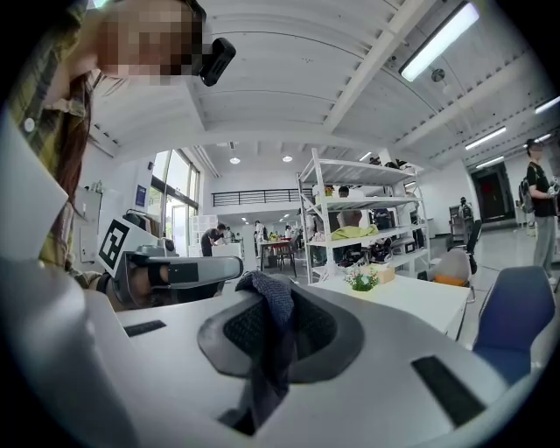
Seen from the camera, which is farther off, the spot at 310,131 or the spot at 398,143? spot at 398,143
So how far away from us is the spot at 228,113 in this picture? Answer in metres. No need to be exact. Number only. 1.5
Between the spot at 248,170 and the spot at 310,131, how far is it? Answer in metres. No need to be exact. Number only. 6.4
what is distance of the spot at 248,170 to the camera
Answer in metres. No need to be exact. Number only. 7.5
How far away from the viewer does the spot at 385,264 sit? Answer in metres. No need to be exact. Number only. 0.8
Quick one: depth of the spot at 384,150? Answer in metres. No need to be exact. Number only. 2.2
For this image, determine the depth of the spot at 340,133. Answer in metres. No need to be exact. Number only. 2.0
